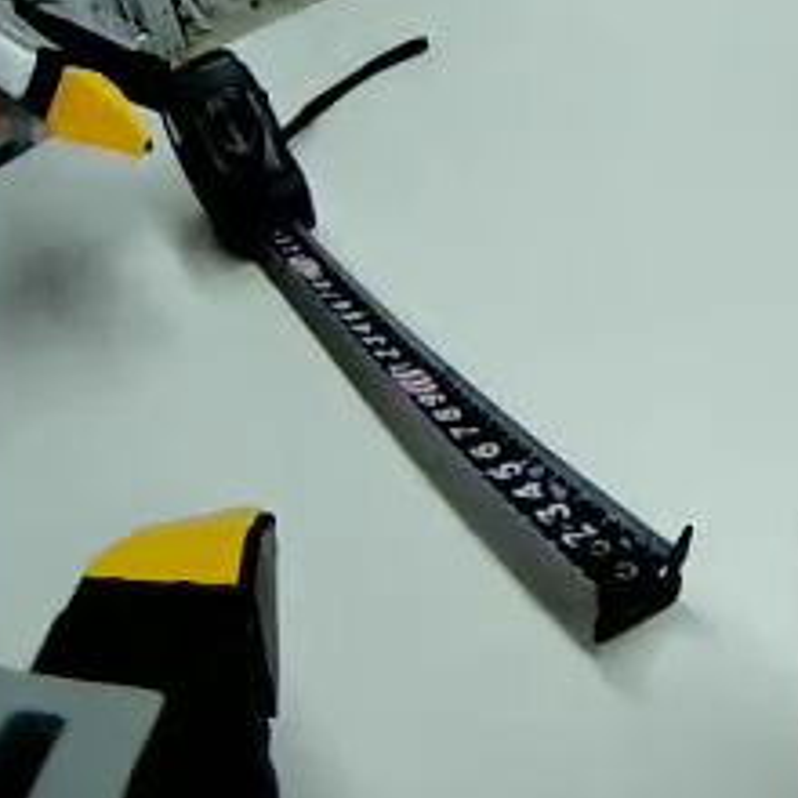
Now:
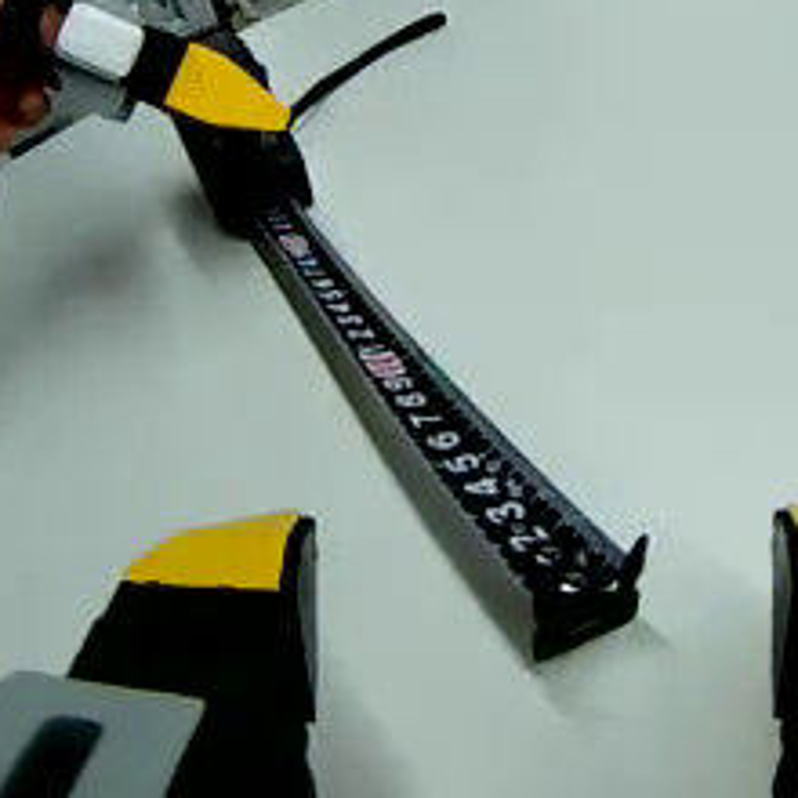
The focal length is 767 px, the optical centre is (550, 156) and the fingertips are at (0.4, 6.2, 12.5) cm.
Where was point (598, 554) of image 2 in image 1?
[643, 545]
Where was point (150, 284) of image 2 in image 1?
[151, 303]
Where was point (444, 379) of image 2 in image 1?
[476, 393]
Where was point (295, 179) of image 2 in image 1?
[299, 202]
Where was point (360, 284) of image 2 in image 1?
[379, 305]
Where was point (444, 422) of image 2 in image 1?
[482, 433]
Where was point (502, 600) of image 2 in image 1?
[558, 590]
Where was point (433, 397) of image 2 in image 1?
[468, 410]
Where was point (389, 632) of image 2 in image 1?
[445, 627]
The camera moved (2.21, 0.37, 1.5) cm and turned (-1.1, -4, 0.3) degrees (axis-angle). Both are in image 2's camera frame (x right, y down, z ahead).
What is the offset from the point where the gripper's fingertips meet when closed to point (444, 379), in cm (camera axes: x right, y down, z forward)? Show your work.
In image 1: (476, 393)
Lens distortion: small
Without the rotation = (476, 393) rotated by (1.1, 4, -0.3) degrees = (531, 376)
Shift in x = 531 - 444 = 87 px
Pixels from centre = 531 - 550 = -19 px
Depth = (focal length * move right - pixels from centre * move ahead) / shift = (767 * 2.21 - (-19) * 1.5) / 87 = (1695.07 - (-28.5)) / 87 = 1723.57 / 87 = 19.8 cm
Right of the camera ≈ -2.9 cm
Down from the camera ≈ 6.0 cm
Offset = (right, down, depth) - fingertips = (-2.9, 6.0, 19.8) - (0.4, 6.2, 12.5) = (-3.3, -0.2, 7.3) cm
Between the fingers? no
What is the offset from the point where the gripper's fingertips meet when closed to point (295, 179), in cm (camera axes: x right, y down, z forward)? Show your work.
In image 1: (299, 202)
Lens distortion: small
Without the rotation = (299, 202) rotated by (1.1, 4, -0.3) degrees = (357, 188)
Shift in x = 357 - 295 = 62 px
Pixels from centre = 357 - 550 = -193 px
Depth = (focal length * move right - pixels from centre * move ahead) / shift = (767 * 2.21 - (-193) * 1.5) / 62 = (1695.07 - (-289.5)) / 62 = 1984.57 / 62 = 32.0 cm
Right of the camera ≈ -11.1 cm
Down from the camera ≈ 1.0 cm
Offset = (right, down, depth) - fingertips = (-11.1, 1.0, 32.0) - (0.4, 6.2, 12.5) = (-11.5, -5.2, 19.5) cm
Between the fingers? no
